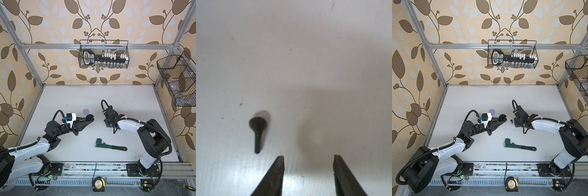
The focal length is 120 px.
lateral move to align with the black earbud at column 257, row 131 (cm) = 4.8 left
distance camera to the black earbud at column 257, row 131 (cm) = 11.3
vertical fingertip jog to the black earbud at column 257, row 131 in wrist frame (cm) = 0.7 up
